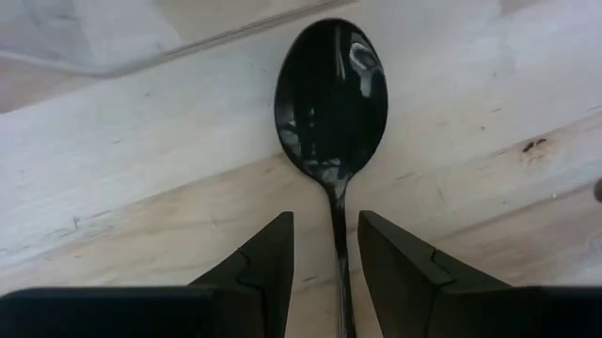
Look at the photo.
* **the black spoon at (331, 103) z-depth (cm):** 10.0
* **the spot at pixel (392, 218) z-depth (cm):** 12.1
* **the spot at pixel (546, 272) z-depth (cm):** 12.8
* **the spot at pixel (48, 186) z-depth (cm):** 10.9
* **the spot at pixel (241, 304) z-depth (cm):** 4.3
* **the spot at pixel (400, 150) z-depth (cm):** 11.8
